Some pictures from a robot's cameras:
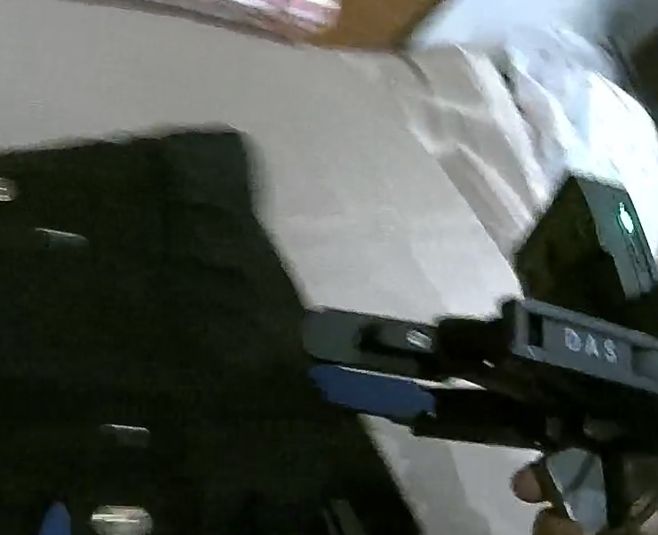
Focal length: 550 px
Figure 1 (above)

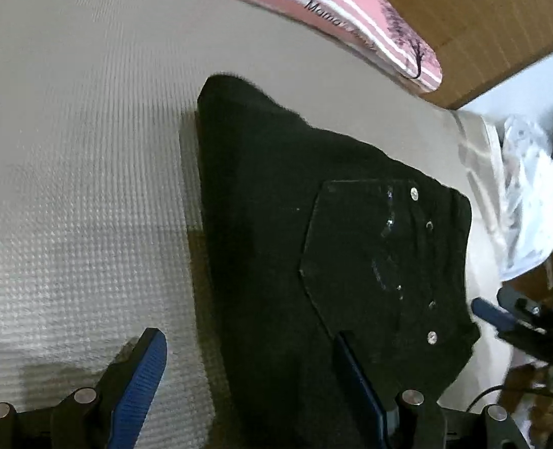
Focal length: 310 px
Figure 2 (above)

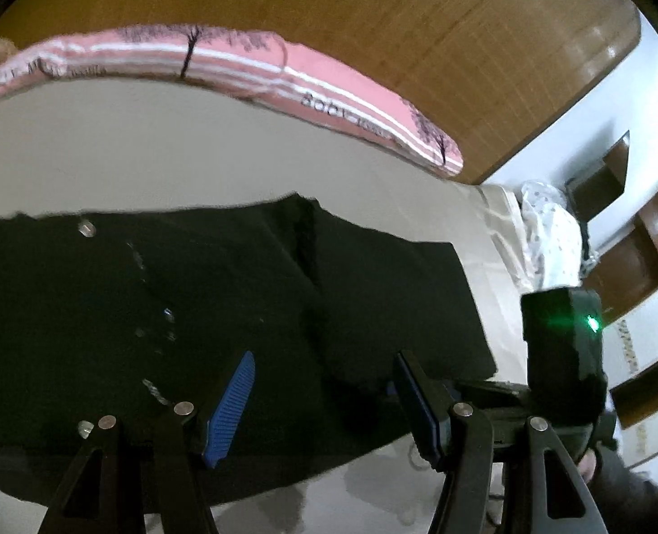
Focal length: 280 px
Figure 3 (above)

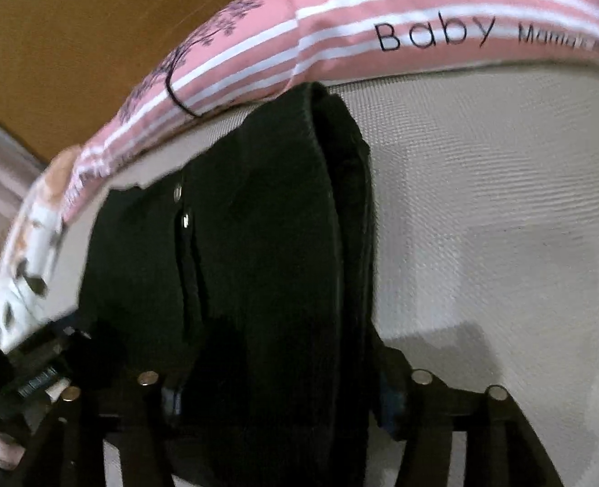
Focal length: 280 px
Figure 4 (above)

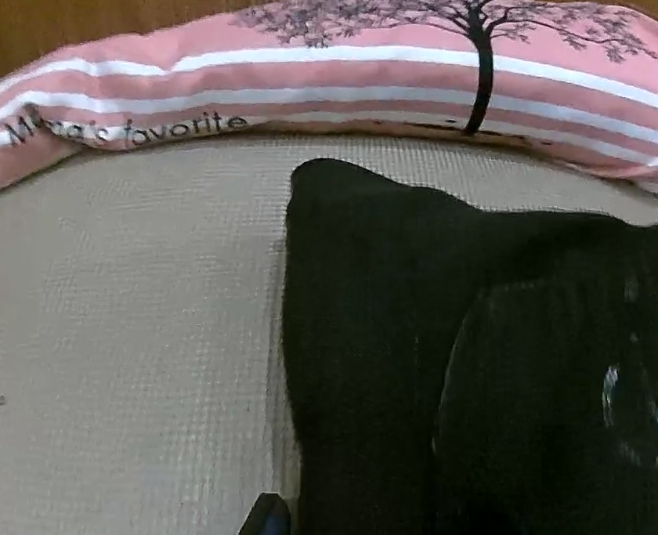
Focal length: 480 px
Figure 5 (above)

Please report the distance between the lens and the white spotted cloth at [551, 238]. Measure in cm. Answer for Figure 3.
About 92.3 cm

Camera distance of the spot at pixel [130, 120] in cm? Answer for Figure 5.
About 25.1 cm

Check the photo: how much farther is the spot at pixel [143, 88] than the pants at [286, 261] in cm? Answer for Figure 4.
About 15.4 cm

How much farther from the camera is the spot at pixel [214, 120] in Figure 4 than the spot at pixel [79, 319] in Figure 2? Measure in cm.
15.3 cm

